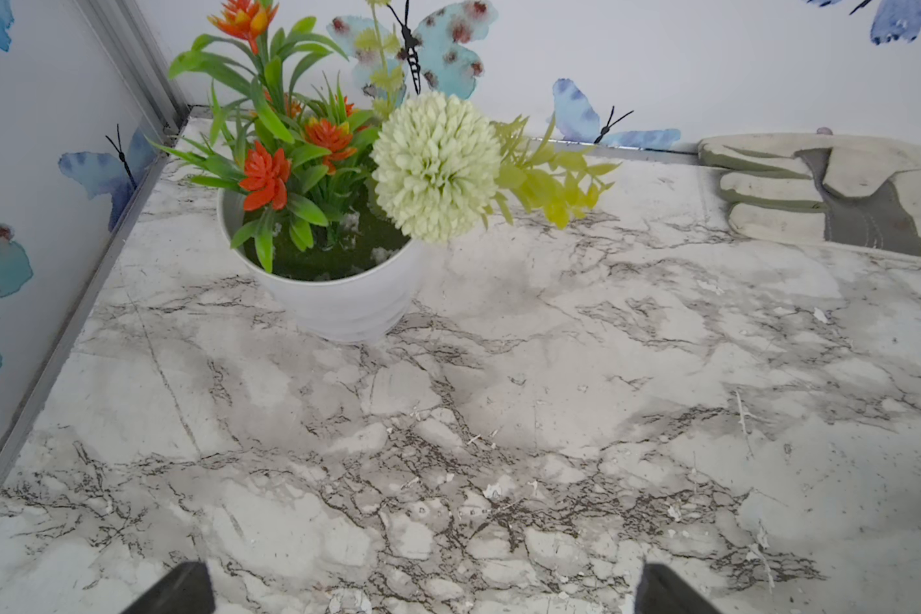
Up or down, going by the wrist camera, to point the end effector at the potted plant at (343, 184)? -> up
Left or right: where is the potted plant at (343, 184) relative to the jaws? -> left
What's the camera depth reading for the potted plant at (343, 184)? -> 23.3 centimeters
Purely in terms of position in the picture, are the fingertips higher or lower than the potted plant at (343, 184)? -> lower
